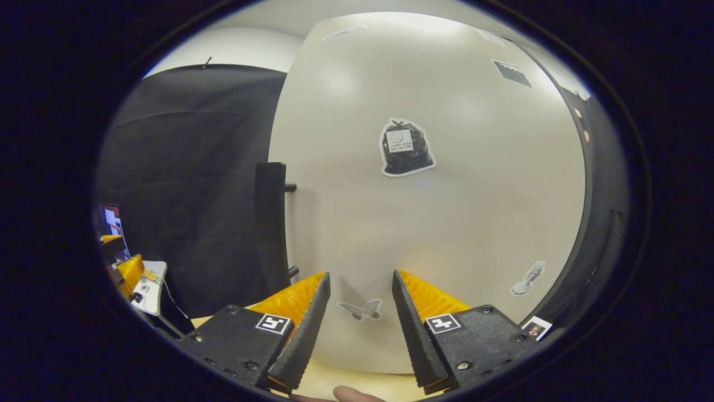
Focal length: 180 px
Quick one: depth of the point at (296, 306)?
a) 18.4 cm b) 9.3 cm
b) 9.3 cm

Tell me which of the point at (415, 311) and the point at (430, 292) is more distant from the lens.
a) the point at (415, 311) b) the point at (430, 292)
b) the point at (430, 292)

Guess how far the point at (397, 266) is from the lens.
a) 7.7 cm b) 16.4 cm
b) 16.4 cm

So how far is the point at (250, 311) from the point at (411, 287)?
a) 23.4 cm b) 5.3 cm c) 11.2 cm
c) 11.2 cm

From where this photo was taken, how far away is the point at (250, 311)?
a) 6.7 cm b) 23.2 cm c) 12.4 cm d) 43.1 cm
a) 6.7 cm

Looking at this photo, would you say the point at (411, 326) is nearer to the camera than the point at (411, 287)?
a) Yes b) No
a) Yes

